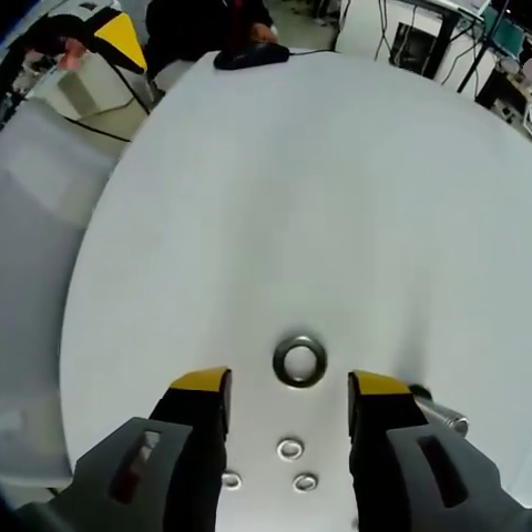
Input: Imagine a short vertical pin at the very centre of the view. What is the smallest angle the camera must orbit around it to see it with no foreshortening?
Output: 73 deg.
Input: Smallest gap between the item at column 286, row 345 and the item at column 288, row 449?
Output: 37 millimetres.
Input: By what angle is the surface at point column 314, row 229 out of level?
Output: 0 deg.
